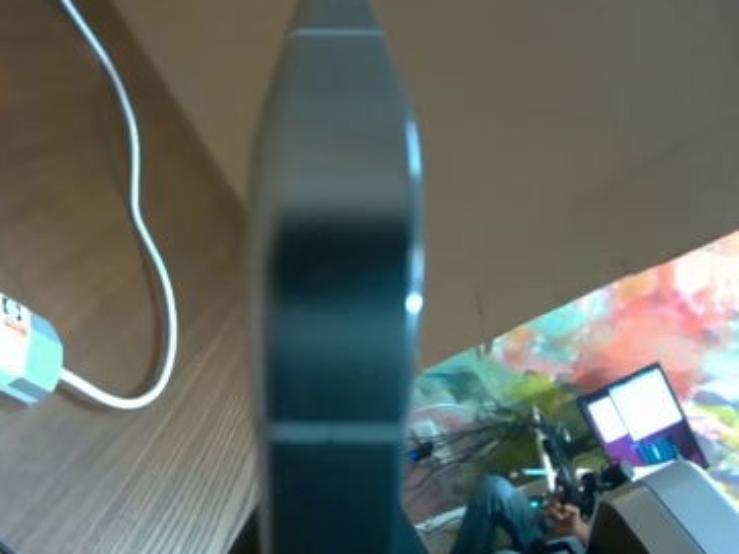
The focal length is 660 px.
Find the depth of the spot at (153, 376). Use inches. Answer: Depth: 23.6 in.
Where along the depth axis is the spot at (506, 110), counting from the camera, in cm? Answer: The spot at (506, 110) sits about 86.3 cm away.
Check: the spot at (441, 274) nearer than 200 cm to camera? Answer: yes
